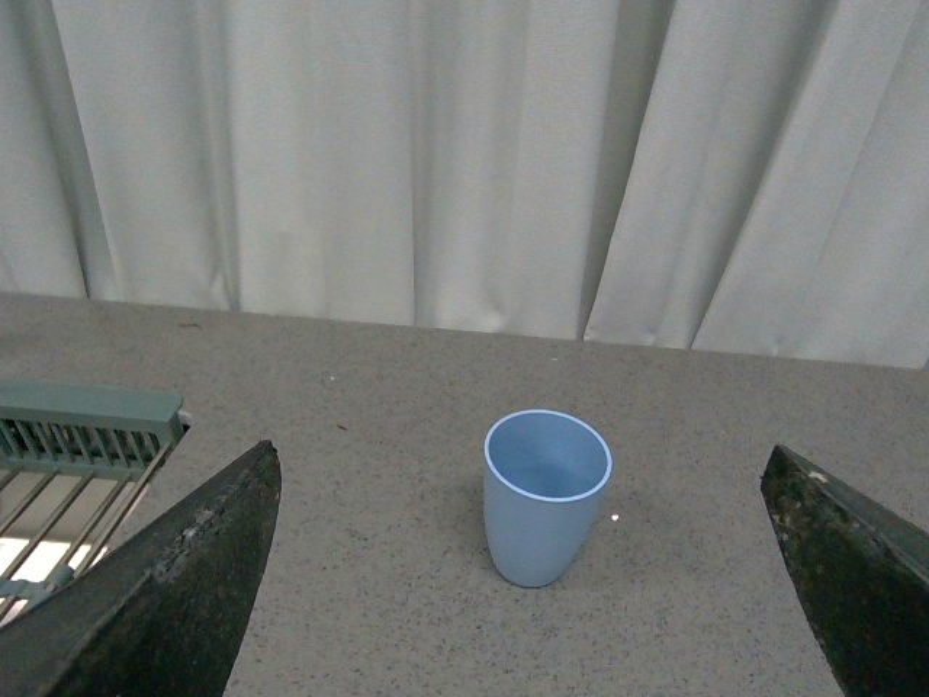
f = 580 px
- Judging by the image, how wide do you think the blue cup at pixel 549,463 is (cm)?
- The estimated width of the blue cup at pixel 549,463 is 7.2 cm.
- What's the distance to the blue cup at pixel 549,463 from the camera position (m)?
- The blue cup at pixel 549,463 lies at roughly 0.410 m from the camera.
